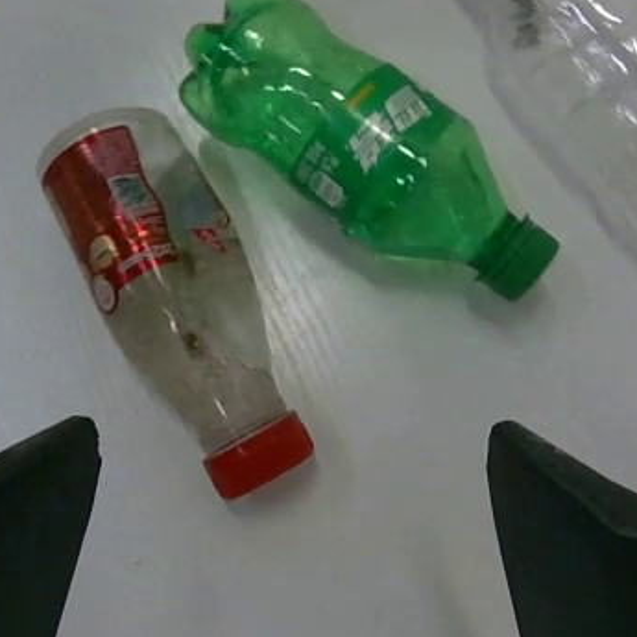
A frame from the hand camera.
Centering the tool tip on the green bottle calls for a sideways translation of 0.016 m right.
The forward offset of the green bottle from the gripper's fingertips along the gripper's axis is 0.143 m.
